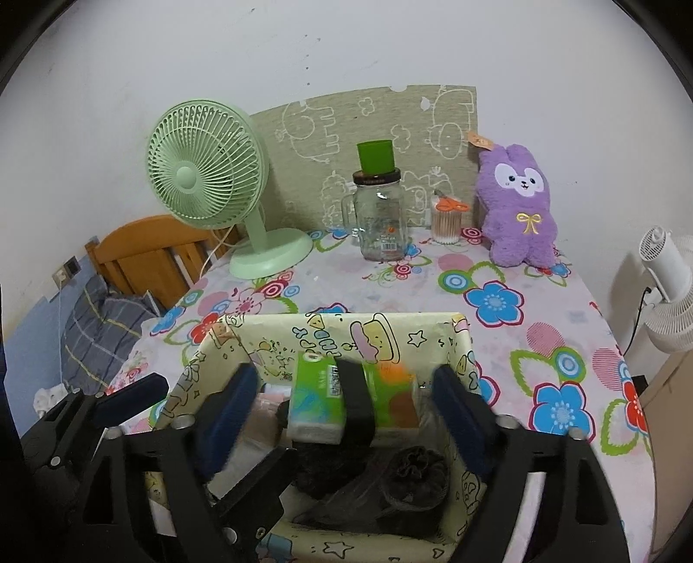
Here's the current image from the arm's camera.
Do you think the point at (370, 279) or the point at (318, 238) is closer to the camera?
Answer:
the point at (370, 279)
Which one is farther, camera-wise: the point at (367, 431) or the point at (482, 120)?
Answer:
the point at (482, 120)
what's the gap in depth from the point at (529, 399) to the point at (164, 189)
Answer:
about 134 mm
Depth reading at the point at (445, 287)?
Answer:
about 343 mm
